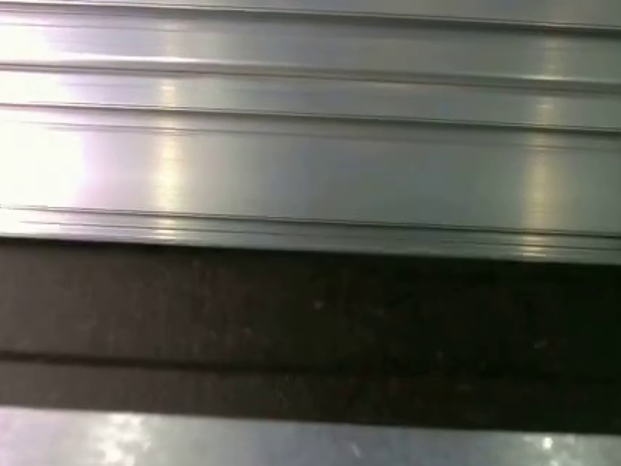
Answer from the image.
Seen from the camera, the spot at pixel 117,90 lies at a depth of 8.5 inches.
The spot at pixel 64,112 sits 8.5 inches from the camera.
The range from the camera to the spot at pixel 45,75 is 8.5 inches.
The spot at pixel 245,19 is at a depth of 8.6 inches.
